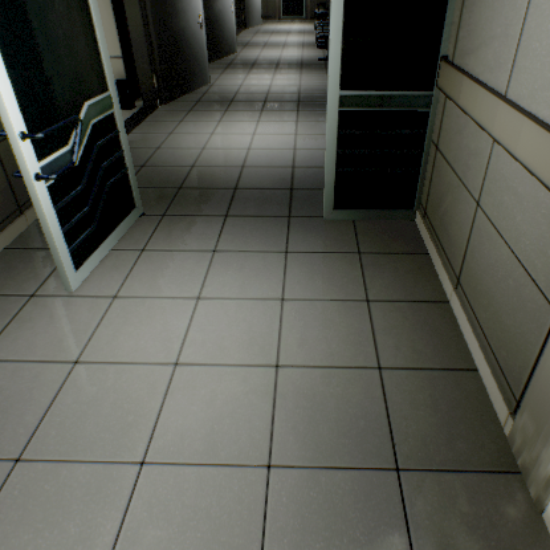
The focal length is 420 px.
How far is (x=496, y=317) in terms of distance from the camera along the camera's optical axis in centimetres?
189

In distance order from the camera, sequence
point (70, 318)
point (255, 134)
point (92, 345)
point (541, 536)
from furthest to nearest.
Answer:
point (255, 134) > point (70, 318) > point (92, 345) > point (541, 536)

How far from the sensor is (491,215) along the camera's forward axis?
6.29 feet

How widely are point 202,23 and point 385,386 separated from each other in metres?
6.47

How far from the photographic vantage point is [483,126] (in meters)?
1.87

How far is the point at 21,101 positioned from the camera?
208cm

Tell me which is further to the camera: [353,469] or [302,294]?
[302,294]

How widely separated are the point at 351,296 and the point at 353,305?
8 cm

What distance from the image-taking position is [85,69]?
8.30 ft

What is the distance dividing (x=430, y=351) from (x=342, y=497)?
871 mm

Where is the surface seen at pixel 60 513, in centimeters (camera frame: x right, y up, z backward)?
(-76, -84, -164)

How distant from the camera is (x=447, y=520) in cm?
155

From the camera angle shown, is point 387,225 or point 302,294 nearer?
point 302,294

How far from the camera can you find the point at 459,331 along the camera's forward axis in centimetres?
227

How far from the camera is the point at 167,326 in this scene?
2.38 m

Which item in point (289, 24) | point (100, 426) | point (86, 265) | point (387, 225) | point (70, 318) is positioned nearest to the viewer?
point (100, 426)

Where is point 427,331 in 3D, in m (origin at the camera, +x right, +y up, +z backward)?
(0.82, -0.30, -2.27)

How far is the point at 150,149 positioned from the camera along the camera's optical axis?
460 cm

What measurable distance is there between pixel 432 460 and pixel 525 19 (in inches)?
70.6

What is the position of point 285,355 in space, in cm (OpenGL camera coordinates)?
(6, -40, -218)

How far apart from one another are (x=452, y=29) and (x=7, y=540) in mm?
3185

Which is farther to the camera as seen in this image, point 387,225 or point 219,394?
point 387,225

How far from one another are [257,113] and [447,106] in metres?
3.60
